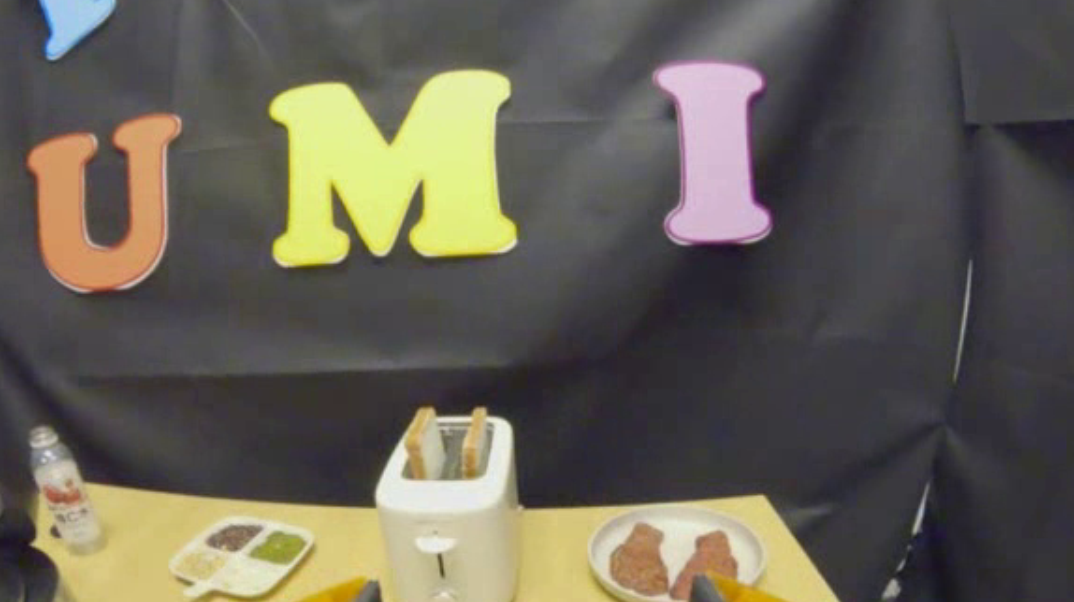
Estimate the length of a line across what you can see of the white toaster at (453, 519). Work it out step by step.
True size ≈ 12.8 cm
Opposite edges: (382, 526), (518, 513)
Size in pixels = √((518 − 382)² + (526 − 513)²) = 137 px
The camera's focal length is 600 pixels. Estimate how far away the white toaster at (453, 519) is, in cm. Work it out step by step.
Distance = focal length × true size / size in pixels = 600 × 12.8 / 137 = 56.1 cm
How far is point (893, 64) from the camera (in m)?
0.73
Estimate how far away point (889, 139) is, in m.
0.76
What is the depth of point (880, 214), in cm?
79.3
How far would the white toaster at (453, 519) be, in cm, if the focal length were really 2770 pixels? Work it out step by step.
Distance = focal length × true size / size in pixels = 2770 × 12.8 / 137 = 258.8 cm
